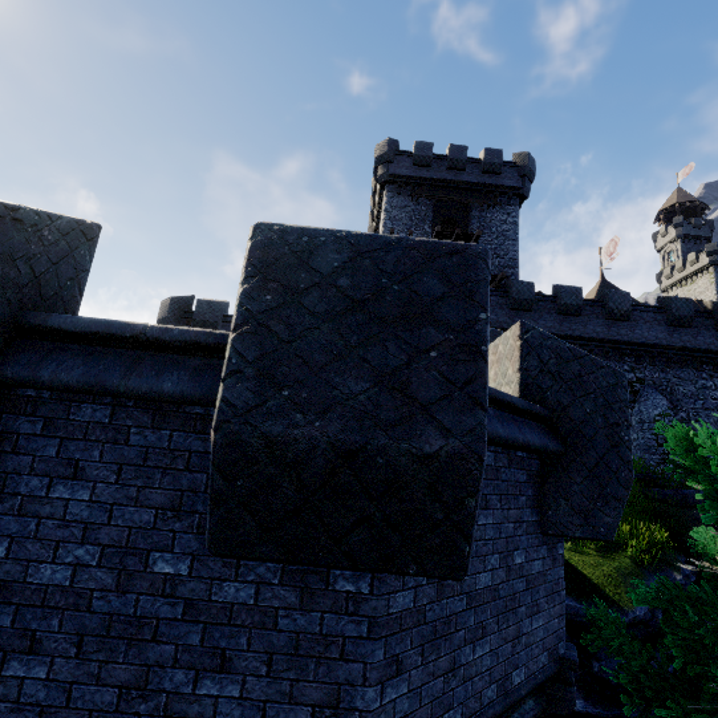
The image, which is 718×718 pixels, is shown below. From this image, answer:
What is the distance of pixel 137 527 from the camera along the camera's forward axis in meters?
2.64

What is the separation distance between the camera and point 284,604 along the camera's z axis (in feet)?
8.43

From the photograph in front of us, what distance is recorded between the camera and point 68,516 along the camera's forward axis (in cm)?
264

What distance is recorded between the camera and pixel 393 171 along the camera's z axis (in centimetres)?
3049

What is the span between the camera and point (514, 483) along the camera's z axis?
4.02 m

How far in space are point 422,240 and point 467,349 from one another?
66 centimetres

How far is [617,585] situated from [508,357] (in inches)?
389

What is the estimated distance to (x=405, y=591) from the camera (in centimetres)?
277

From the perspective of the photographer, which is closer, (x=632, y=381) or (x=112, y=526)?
(x=112, y=526)

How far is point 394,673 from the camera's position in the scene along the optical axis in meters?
2.63

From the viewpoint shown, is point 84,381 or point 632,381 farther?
point 632,381

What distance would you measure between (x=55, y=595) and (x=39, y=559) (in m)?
0.23

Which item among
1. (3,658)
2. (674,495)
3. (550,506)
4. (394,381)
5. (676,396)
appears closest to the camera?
(394,381)

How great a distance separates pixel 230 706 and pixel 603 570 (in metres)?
12.4

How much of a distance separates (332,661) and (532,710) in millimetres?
2909

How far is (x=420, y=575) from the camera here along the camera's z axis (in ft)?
7.28

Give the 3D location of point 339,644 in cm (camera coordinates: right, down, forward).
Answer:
(-12, 168, 253)

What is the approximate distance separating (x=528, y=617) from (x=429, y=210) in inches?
1160

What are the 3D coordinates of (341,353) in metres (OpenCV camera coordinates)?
(-0.09, -0.03, 2.20)

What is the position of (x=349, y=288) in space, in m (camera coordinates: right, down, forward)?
(-0.05, -0.38, 2.28)

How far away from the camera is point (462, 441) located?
6.92ft

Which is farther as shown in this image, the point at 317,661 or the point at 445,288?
the point at 317,661

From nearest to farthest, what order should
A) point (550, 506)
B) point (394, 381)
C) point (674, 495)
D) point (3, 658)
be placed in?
point (394, 381) → point (3, 658) → point (550, 506) → point (674, 495)
